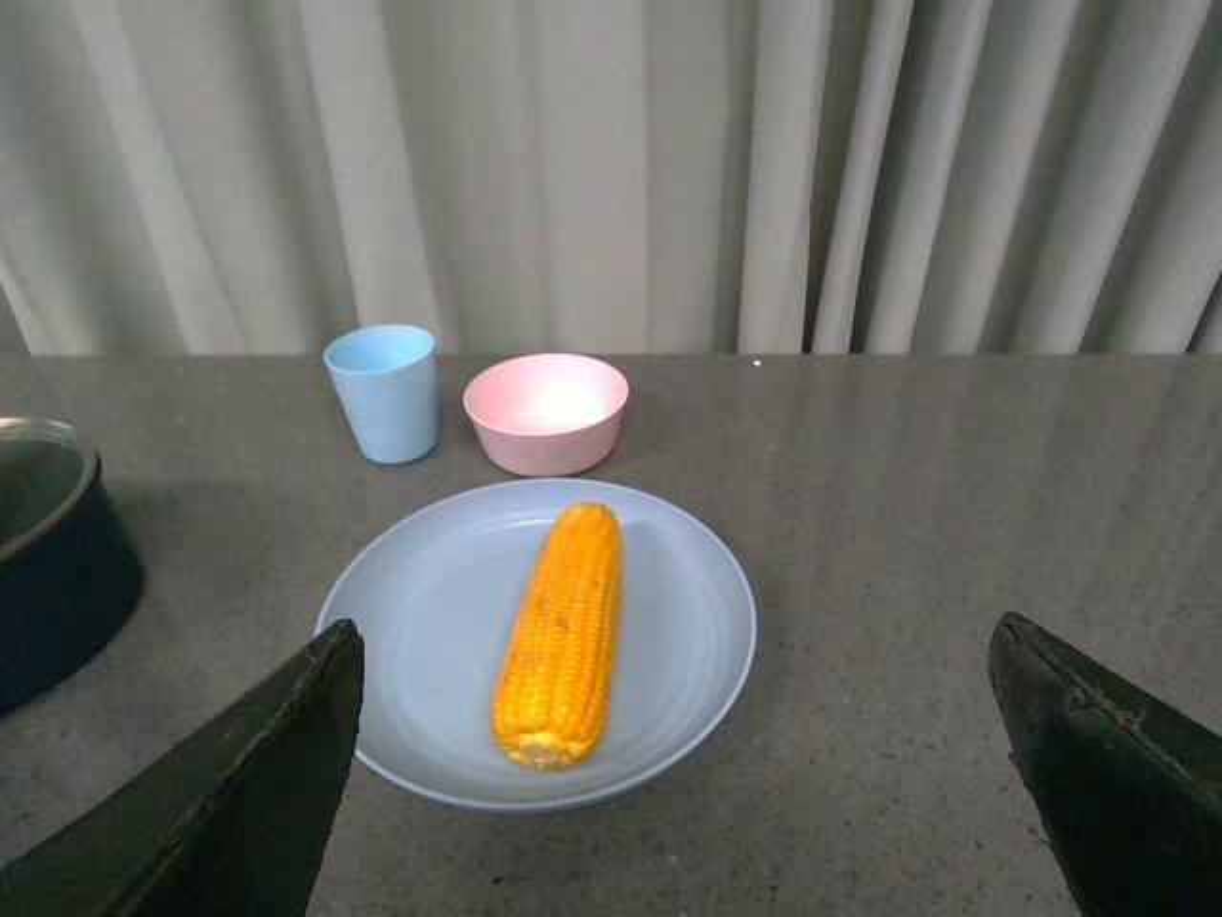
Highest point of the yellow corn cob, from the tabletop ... 0.049 metres
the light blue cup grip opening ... 0.067 metres
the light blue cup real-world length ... 0.107 metres
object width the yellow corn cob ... 0.049 metres
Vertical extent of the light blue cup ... 0.081 metres
